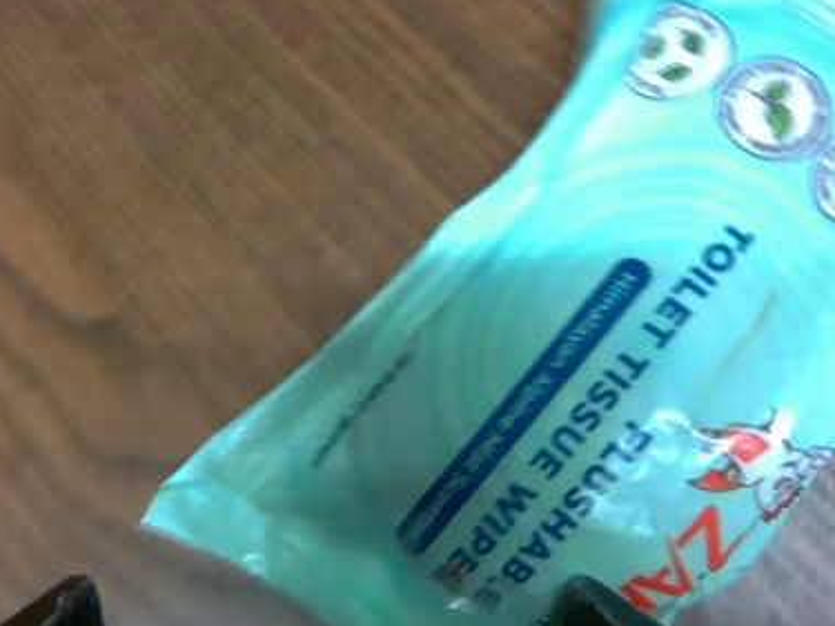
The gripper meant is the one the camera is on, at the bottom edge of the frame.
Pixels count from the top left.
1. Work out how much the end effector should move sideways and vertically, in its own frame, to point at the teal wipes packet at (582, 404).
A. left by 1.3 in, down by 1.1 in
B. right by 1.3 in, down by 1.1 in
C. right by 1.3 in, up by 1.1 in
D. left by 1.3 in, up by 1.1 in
C.
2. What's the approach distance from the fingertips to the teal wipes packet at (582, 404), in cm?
1.0 cm
